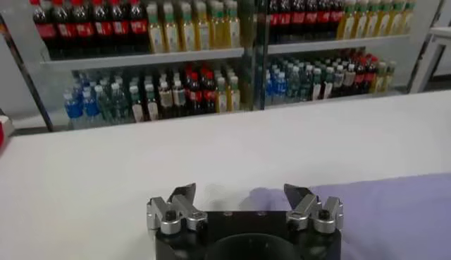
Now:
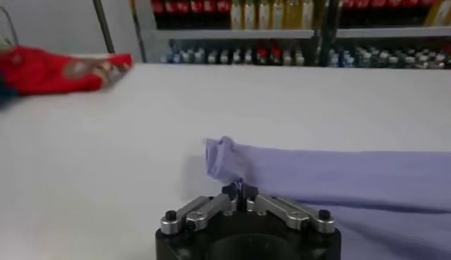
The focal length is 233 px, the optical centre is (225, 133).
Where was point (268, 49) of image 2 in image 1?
[197, 70]
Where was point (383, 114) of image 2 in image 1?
[416, 179]
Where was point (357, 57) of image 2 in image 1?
[286, 71]
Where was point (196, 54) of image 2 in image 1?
[112, 85]
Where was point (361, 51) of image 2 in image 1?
[289, 65]
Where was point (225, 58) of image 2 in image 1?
[150, 86]
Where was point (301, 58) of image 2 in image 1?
[235, 78]
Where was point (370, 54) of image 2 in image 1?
[298, 68]
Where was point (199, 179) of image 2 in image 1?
out of view
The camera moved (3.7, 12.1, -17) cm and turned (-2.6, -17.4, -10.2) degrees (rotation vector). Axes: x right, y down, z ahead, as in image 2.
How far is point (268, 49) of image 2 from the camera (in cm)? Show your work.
Same point in image 1: (197, 70)
Lens distortion: small
Corrected for the turn = (197, 70) rotated by (2.6, 17.4, 10.2) degrees = (281, 60)
Shift in x = 281 - 268 = 13 px
Pixels from centre = 281 - 225 = 56 px
Depth = (focal length · move right - pixels from centre · move ahead) / shift = (233 · 3.7 - 56 · (-17)) / 13 = (862.1 - (-952)) / 13 = 1814.1 / 13 = 139.5 cm
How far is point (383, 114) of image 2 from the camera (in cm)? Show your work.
Same point in image 1: (416, 179)
Lens distortion: small
Corrected for the turn = (416, 179) rotated by (2.6, 17.4, 10.2) degrees = (558, 237)
Shift in x = 558 - 383 = 175 px
Pixels from centre = 558 - 225 = 333 px
Depth = (focal length · move right - pixels from centre · move ahead) / shift = (233 · 3.7 - 333 · (-17)) / 175 = (862.1 - (-5661)) / 175 = 6523.1 / 175 = 37.3 cm
